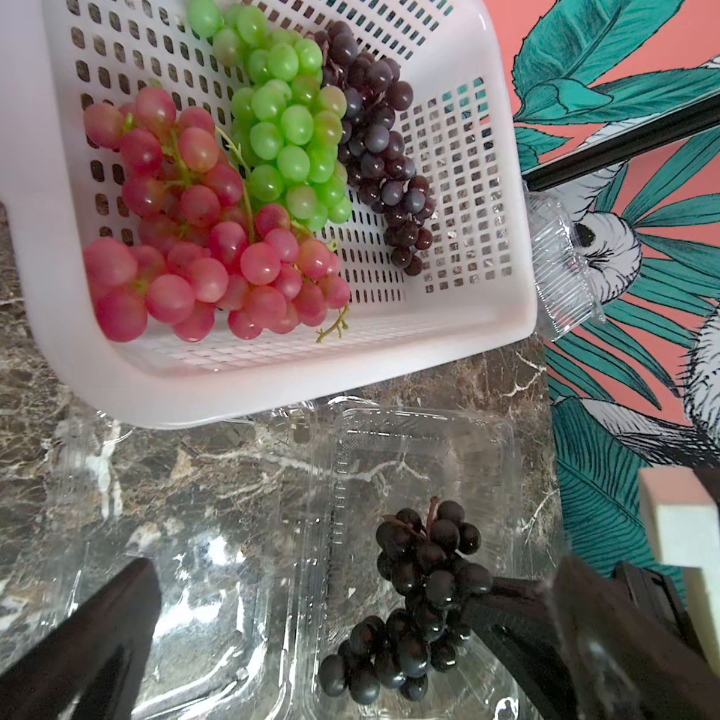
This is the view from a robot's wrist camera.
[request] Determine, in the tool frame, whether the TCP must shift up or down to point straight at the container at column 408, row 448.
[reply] Down.
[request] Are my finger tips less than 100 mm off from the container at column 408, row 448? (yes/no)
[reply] No.
